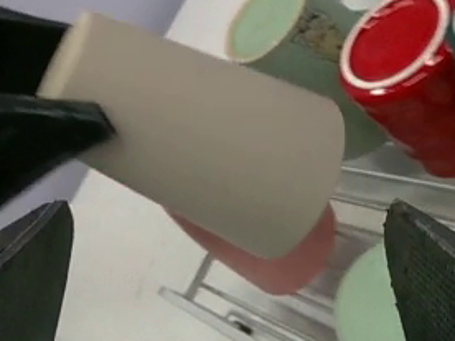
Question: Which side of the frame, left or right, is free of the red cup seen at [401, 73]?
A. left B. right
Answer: A. left

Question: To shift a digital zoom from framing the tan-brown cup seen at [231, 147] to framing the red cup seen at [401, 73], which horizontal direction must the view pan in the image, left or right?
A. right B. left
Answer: A. right

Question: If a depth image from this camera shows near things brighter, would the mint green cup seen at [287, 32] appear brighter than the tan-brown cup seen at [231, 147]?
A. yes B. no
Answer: B. no

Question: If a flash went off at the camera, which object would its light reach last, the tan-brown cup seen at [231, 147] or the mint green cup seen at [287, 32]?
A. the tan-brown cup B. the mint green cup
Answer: B. the mint green cup

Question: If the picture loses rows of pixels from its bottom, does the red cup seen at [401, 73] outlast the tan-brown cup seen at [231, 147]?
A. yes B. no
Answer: A. yes

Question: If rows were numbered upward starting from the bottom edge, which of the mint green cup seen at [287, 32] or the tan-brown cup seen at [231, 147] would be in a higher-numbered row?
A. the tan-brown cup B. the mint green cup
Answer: B. the mint green cup

